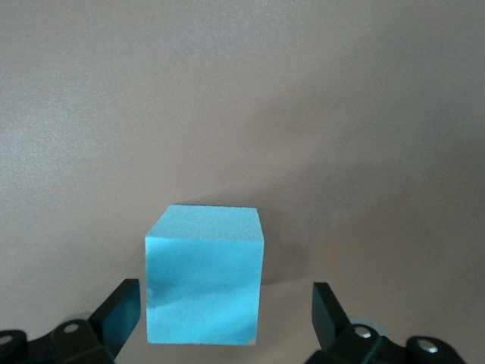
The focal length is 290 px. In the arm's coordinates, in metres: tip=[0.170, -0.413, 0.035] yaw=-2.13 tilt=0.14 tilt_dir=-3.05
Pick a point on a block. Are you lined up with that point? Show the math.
Block: pixel (205, 274)
Spot straight below the gripper: (226, 296)
Offset right in the image ≈ -0.010 m
Offset up in the image ≈ 0.022 m
Image right, in the arm's axes = (cos(yaw), sin(yaw)) = (cos(-2.13), sin(-2.13)) = (-0.531, -0.848)
Image up, in the arm's axes = (-sin(yaw), cos(yaw)) = (0.848, -0.531)
Move = offset right × image right + offset up × image up = -0.010 × (-0.531, -0.848) + 0.022 × (0.848, -0.531) = (0.024, -0.003) m
New position = tip + move = (0.170, -0.413) + (0.024, -0.003) = (0.194, -0.416) m
Distance to move = √(0.024² + (-0.003)²) = 0.024 m
Lined up (within 0.02 m)? 0.024 ≥ 0.02, so no
